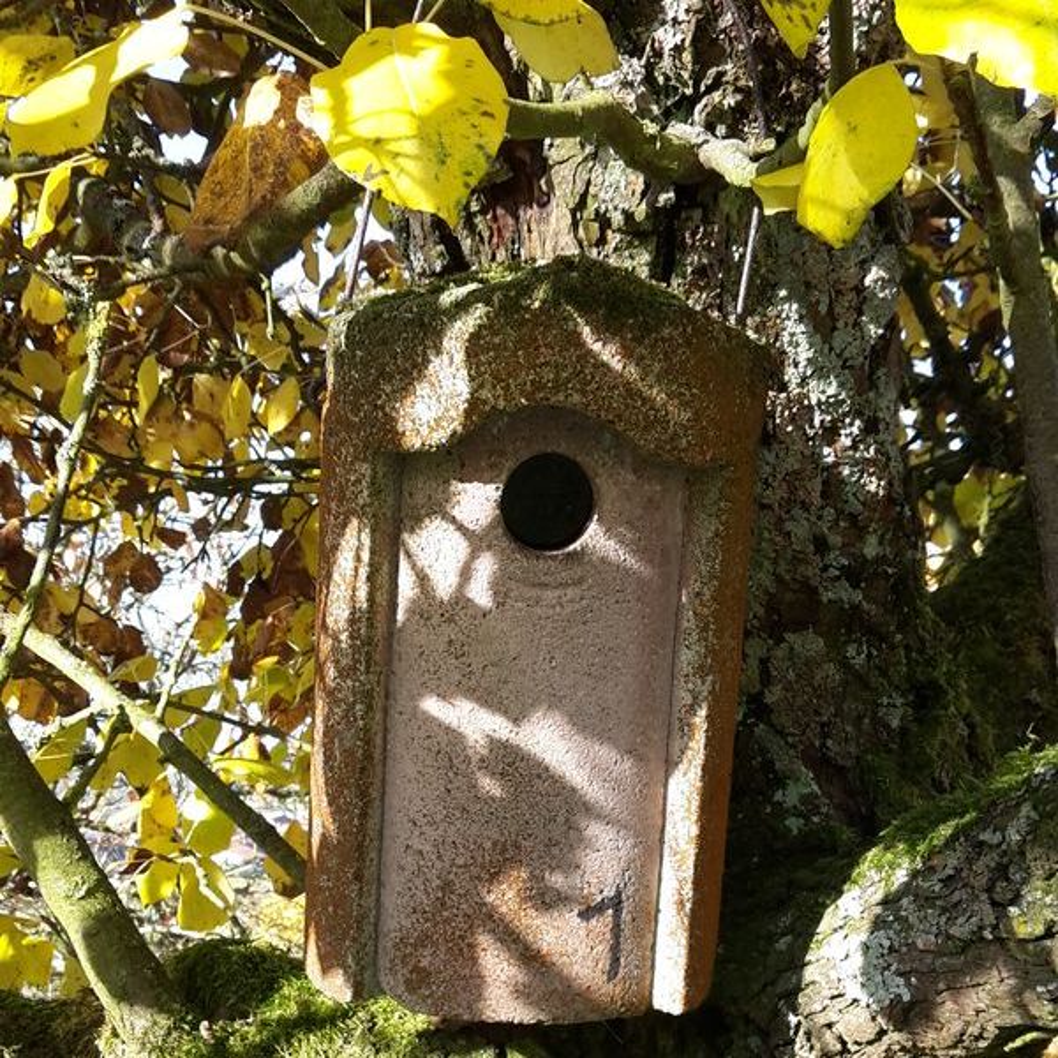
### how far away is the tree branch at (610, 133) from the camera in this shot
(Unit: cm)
The depth is 71.6 centimeters.

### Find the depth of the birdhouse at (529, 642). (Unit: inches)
Maybe 27.8 inches.

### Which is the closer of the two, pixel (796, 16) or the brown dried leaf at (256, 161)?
Pixel (796, 16) is nearer.

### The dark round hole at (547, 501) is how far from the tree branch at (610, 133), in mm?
Just about 139 millimeters.

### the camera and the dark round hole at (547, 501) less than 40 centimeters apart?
No.

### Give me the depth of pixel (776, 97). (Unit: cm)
About 82.6 centimeters.

